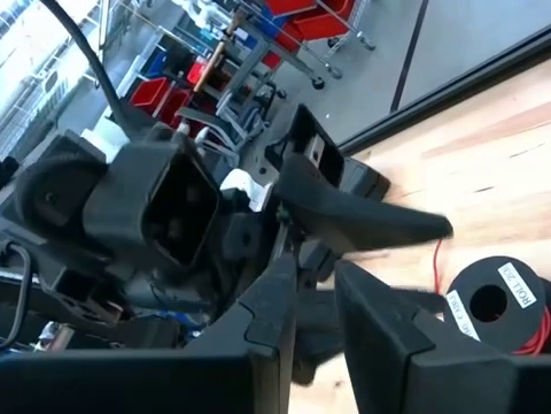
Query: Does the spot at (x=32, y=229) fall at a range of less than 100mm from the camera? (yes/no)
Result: no
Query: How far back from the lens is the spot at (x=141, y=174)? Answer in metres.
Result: Roughly 0.163m from the viewpoint.
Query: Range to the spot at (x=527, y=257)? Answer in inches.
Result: Roughly 10.4in.
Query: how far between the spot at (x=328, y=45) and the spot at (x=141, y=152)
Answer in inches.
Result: The distance is about 132.5in.
